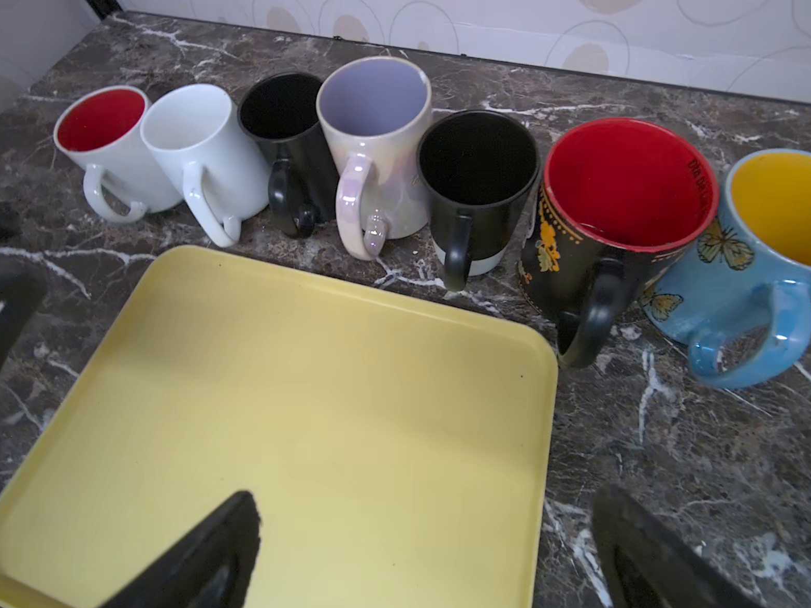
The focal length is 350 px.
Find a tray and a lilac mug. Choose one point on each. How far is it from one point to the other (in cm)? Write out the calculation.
Tray: at (307, 403), depth ≈ 28.2 cm
Lilac mug: at (387, 177), depth ≈ 26.9 cm
Gap across the image ≈ 17.9 cm
Depth gap = 28.2 - 26.9 = 1.3 cm
Distance = √(gap across the image² + depth gap²) = √(17.9² + 1.3²) = 17.9 cm
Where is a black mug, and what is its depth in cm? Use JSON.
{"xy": [295, 140], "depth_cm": 27.6}
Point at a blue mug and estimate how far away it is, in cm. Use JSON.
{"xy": [710, 290], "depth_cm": 22.8}
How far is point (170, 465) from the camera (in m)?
0.27
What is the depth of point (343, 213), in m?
0.25
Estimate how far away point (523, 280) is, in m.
0.30
